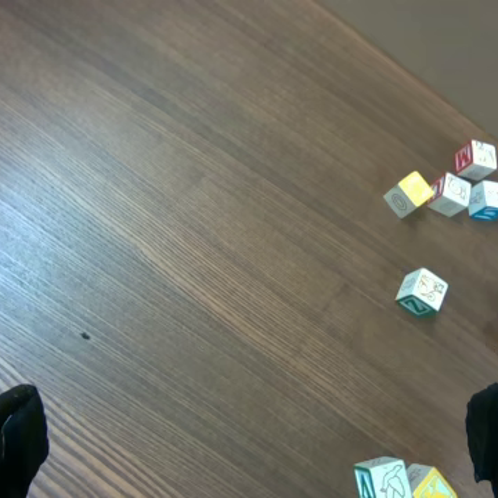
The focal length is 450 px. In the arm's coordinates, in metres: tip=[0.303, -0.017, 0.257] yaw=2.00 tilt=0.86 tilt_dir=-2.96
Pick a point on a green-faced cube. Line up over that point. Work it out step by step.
Green-faced cube: pixel (425, 288)
Spot straight below the gripper: (163, 420)
Gap right in the image ≈ 0.221 m
Gap up in the image ≈ 0.115 m
Image right, in the arm's axes = (cos(yaw), sin(yaw)) = (cos(2.00), sin(2.00)) = (-0.416, 0.909)
Image up, in the arm's axes = (-sin(yaw), cos(yaw)) = (-0.909, -0.416)
Move = gap right · image right + gap up · image up = 0.221 · (-0.416, 0.909) + 0.115 · (-0.909, -0.416) = (-0.196, 0.153) m
New position = tip + move = (0.303, -0.017) + (-0.196, 0.153) = (0.107, 0.136) m
Length of the move = √((-0.196)² + 0.153²) = 0.249 m
Lined up before moving (within 0.02 m)? 0.249 ≥ 0.02, so no
